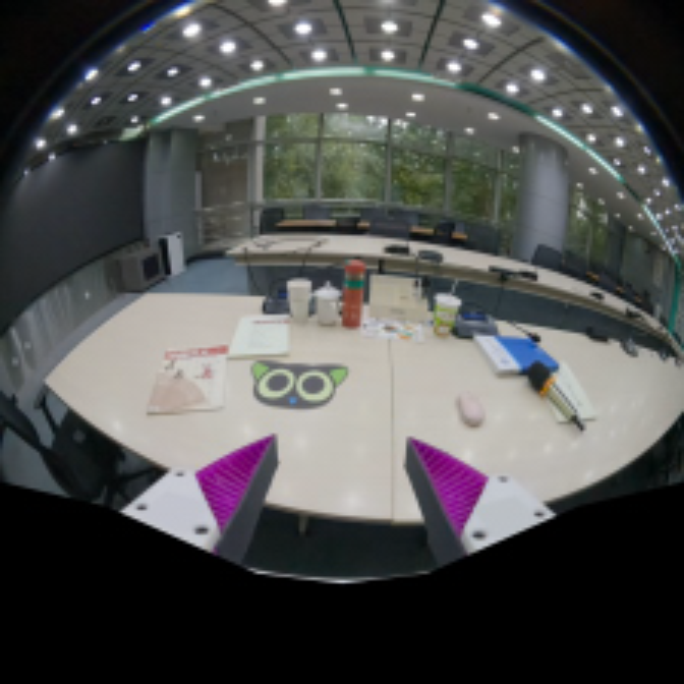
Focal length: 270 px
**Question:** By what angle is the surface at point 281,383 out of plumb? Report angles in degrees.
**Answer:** 89°.

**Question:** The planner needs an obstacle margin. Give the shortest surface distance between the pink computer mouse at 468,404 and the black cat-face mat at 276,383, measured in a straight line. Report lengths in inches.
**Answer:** 11.2 inches.

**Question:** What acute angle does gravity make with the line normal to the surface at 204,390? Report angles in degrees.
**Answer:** 0°.

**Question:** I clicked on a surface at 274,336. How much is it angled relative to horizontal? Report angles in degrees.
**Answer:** 1°.

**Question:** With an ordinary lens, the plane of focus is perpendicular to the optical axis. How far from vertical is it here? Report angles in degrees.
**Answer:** 31°.

